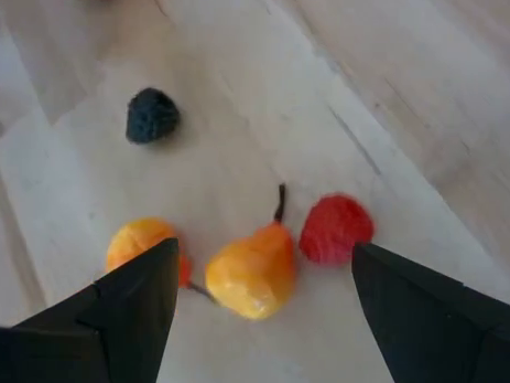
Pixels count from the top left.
### Which way should I slide the picture under the crop box to centre the red berry near (335, 226), right or left?
Left.

### Suppose a gust pushed the dark berry near (150, 115) leftward in the camera's view. Would that bring it nearer to the red berry near (335, 226) side to side?
No.

